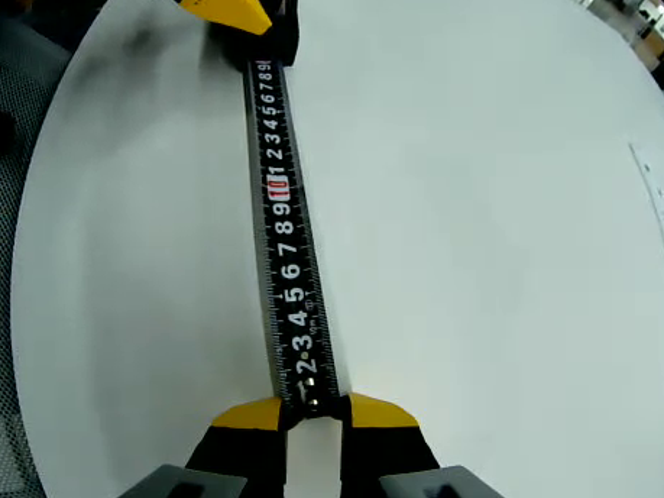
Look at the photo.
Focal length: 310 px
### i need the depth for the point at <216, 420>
7.9cm.

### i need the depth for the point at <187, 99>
16.3cm.

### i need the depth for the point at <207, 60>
17.4cm.

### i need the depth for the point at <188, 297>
13.3cm.

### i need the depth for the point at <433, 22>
20.8cm.

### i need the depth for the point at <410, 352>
13.7cm.

